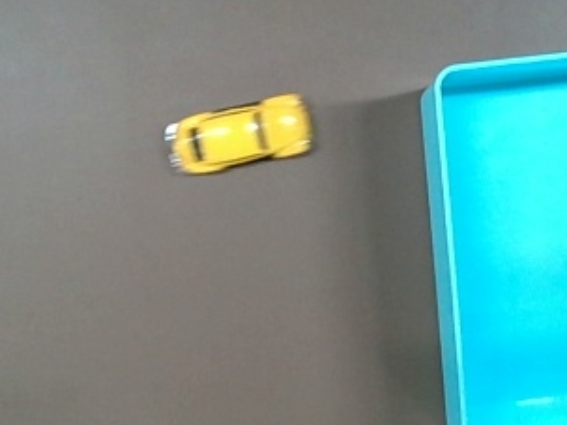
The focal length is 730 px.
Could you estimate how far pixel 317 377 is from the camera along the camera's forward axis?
2.007 ft

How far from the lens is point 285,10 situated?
0.573 metres

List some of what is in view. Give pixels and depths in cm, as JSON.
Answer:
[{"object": "empty bin", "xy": [446, 272], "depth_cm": 53.7}]

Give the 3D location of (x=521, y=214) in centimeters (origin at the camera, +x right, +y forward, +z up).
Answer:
(19.4, 59.6, -0.2)

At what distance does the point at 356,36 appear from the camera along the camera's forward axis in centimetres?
57.6

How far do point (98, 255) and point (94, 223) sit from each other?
0.027 meters

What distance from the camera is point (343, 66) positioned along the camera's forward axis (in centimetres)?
57.9

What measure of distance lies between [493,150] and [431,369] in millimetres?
189

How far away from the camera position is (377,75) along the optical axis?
0.580 m

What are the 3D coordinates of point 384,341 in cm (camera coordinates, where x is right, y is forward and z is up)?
(8.4, 60.8, -10.8)

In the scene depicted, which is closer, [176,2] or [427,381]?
[176,2]

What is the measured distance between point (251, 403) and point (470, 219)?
0.785 feet

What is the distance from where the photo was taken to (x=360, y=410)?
616mm

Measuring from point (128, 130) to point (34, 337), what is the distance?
19.3 centimetres

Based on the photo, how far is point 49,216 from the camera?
59.2 centimetres

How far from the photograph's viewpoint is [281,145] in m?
0.575
